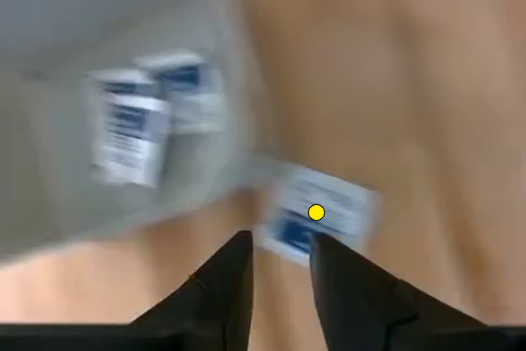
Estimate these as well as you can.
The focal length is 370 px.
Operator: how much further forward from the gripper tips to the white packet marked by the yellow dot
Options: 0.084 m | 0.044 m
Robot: 0.084 m
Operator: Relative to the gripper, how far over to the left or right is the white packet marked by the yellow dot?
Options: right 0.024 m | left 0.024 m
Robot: right 0.024 m
